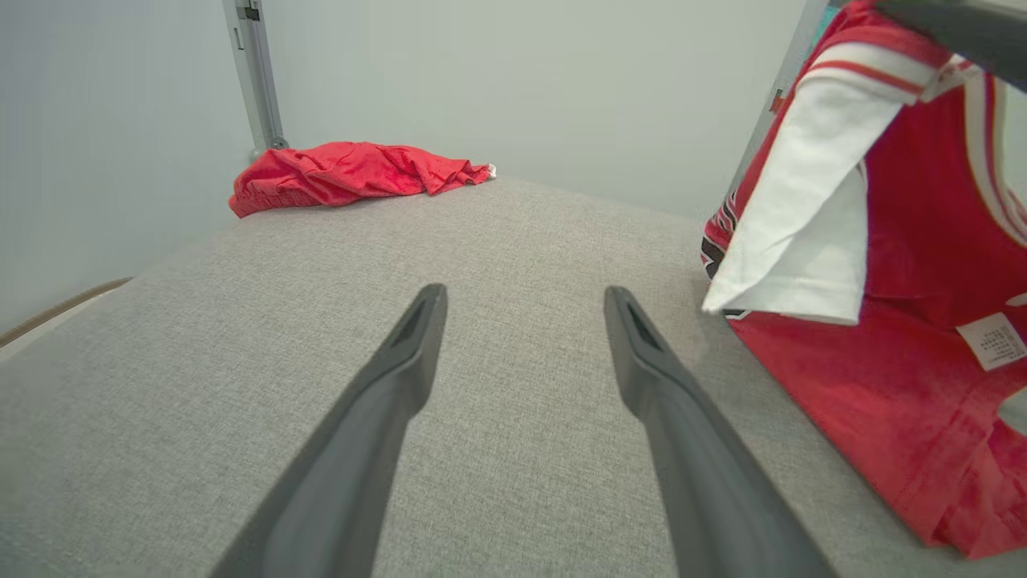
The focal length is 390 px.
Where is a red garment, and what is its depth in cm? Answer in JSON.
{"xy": [893, 388], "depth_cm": 21.7}
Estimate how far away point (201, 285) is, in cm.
28.2
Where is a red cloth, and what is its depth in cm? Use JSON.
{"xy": [333, 173], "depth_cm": 36.5}
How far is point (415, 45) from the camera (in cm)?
73.0
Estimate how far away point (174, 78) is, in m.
0.603
